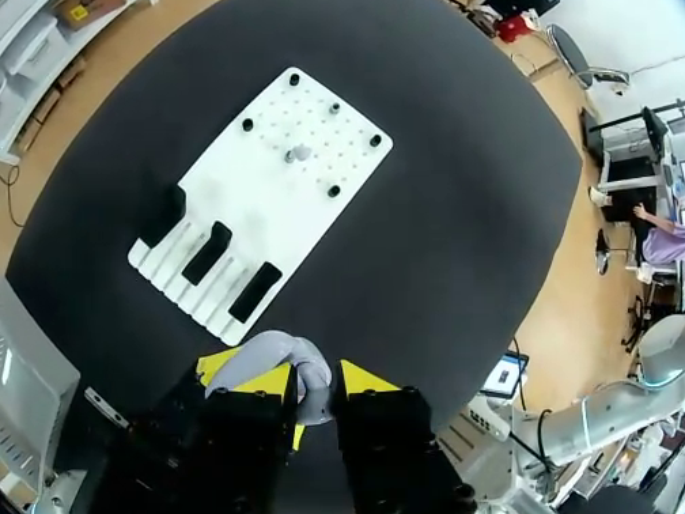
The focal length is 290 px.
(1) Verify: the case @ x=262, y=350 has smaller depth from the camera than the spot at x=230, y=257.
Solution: yes
